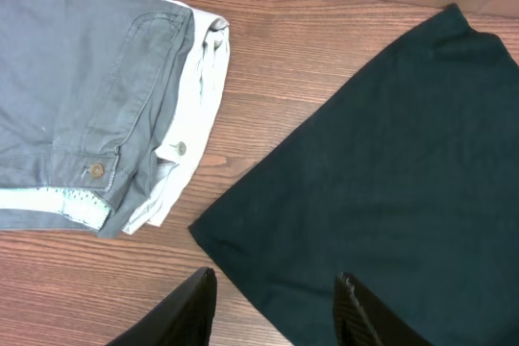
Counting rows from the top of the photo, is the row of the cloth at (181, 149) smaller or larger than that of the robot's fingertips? smaller
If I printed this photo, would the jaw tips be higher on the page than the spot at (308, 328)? yes
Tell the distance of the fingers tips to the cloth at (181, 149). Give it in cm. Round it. 30cm
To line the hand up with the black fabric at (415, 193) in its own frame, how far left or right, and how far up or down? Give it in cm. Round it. right by 18cm, then down by 13cm
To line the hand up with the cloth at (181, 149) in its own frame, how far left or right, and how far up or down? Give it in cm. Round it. left by 11cm, then down by 6cm
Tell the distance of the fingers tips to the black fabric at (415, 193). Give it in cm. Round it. 36cm
